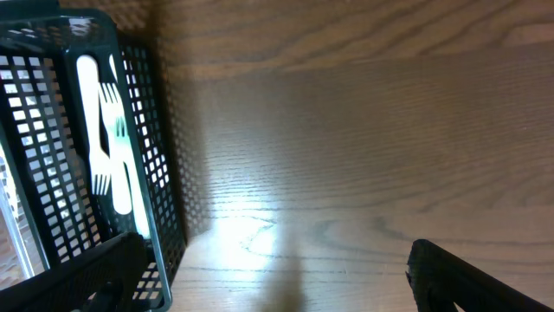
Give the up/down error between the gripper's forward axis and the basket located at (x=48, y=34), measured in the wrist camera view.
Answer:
6.6 cm up
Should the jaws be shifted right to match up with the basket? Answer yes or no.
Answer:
No
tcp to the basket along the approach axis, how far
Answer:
20.3 cm
